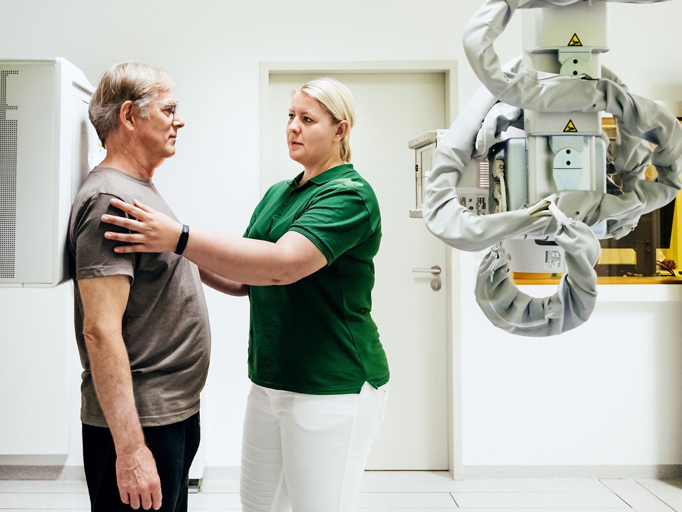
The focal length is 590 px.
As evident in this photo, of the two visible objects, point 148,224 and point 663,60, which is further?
point 663,60

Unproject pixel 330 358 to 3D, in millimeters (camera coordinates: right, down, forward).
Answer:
(-25, 238, 1364)

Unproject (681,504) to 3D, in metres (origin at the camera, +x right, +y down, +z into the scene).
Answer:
(1.52, 1.11, 2.62)

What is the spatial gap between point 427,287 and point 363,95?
102cm

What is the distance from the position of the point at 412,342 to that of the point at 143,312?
77.6 inches

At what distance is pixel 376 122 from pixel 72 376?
76.1 inches

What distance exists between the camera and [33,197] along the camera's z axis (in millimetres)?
1180

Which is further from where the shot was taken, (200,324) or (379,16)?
(379,16)

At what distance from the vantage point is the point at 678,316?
2.89 m

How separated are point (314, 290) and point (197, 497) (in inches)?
69.3

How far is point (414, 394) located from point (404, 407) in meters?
0.09

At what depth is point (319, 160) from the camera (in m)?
1.47

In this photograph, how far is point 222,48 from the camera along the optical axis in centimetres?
285

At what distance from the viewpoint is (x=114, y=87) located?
3.95 ft

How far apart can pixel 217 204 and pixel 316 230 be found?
171 centimetres

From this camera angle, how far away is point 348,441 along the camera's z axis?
1.38 metres

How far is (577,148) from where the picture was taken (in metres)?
0.77

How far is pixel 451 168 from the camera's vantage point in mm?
840

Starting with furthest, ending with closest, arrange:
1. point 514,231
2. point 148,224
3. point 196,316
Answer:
point 196,316, point 148,224, point 514,231

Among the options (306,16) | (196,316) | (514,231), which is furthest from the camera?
(306,16)

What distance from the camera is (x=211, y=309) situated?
2.89m

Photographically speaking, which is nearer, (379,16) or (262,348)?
(262,348)

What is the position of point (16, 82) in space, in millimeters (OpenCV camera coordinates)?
(-648, -346, 1175)
